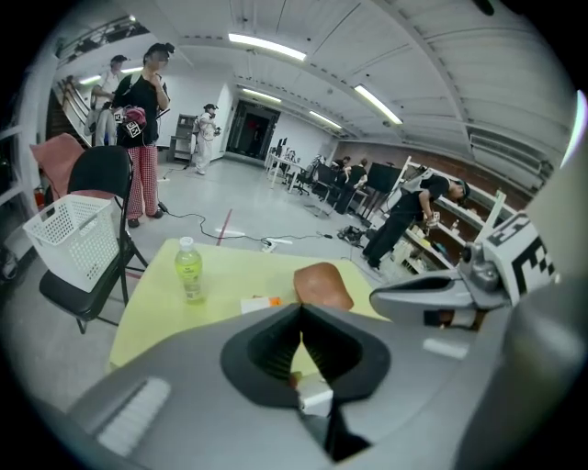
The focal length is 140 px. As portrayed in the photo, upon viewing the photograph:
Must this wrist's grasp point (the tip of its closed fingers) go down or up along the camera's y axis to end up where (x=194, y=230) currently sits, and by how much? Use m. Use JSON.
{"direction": "up", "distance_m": 0.080}

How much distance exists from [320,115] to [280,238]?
4.702 meters

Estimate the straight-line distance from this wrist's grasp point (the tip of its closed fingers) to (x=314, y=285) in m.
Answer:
0.472

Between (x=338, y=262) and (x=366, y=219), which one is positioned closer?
(x=338, y=262)

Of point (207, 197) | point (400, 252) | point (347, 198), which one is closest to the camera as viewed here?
point (207, 197)

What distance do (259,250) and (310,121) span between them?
534.8 centimetres

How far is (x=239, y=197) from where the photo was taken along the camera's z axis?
2.141m

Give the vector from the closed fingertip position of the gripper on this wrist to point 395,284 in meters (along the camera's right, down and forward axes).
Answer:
(0.106, 0.007, 0.029)

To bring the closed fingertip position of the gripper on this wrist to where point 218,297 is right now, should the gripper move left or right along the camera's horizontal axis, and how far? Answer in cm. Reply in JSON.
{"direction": "left", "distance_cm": 26.0}

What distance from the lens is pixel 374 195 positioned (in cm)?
364.6

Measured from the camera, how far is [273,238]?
1536mm

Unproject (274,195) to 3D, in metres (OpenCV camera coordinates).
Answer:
(-0.515, -0.785, 2.795)

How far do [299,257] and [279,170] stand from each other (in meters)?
4.077

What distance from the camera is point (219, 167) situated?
11.025 feet

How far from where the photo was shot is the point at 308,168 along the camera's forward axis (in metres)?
3.673

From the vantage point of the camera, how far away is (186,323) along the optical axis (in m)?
0.269

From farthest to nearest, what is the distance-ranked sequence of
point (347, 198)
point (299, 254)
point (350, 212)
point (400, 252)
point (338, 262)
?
point (350, 212) → point (347, 198) → point (400, 252) → point (299, 254) → point (338, 262)

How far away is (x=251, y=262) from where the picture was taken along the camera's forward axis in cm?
55.0

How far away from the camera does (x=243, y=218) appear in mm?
1646

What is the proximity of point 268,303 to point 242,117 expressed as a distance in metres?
6.338

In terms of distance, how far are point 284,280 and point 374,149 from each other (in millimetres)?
5329

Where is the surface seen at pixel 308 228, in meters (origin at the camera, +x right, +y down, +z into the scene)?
(0.139, -0.083, 2.080)

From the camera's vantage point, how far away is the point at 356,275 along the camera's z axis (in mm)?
728

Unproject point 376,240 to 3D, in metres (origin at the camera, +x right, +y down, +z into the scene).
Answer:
(1.076, 0.090, 1.785)

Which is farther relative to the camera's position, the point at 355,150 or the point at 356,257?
the point at 355,150

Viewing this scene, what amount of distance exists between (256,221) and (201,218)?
2.140 feet
